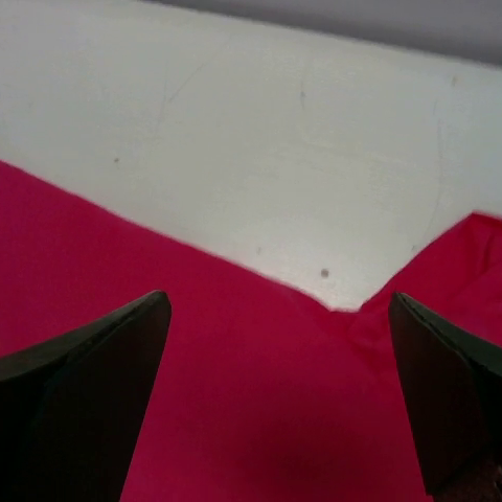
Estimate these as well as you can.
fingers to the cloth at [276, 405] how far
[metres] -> The gap is 0.166m.
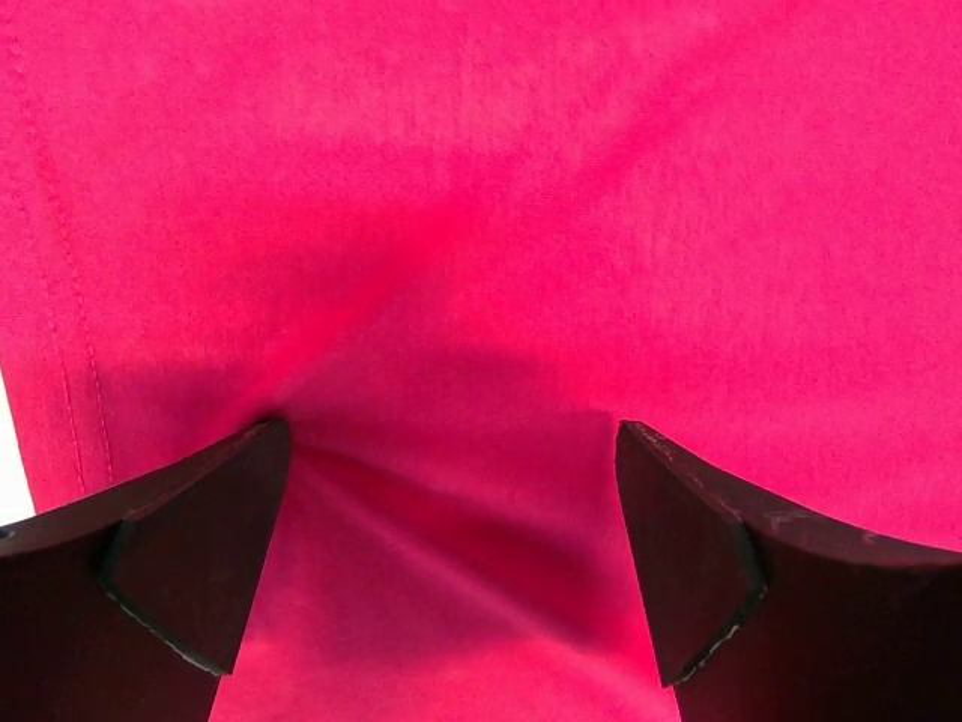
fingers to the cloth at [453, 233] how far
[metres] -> The gap is 0.048m.
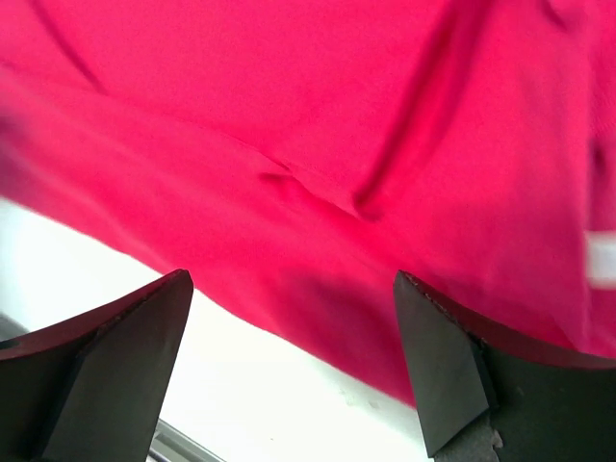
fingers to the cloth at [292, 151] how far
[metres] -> The gap is 0.093m.
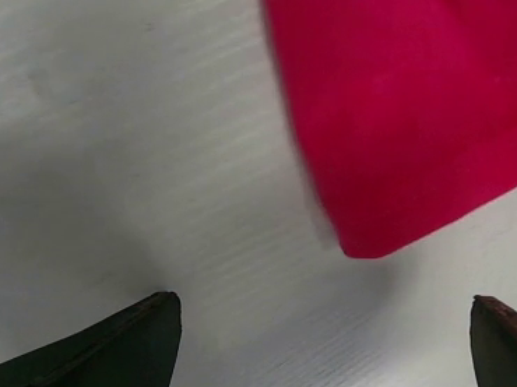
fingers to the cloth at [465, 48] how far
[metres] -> The gap is 0.080m.
